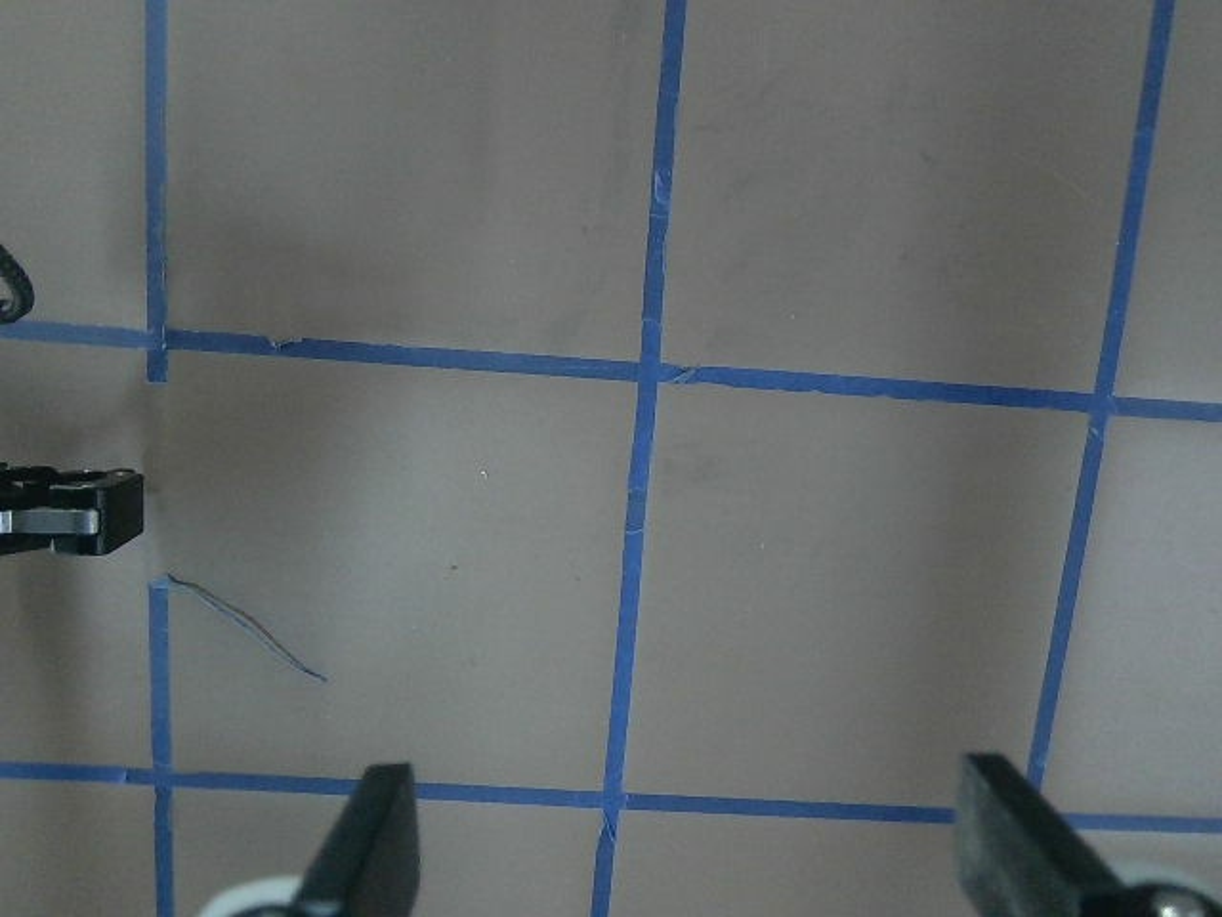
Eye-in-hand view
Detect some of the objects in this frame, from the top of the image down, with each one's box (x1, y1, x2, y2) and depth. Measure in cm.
thin blue thread: [145, 0, 168, 382]; 43.3 cm
thin blue thread: [590, 0, 685, 917]; 50.2 cm
thin blue thread: [164, 573, 327, 684]; 46.9 cm
thin blue thread: [149, 581, 174, 917]; 46.7 cm

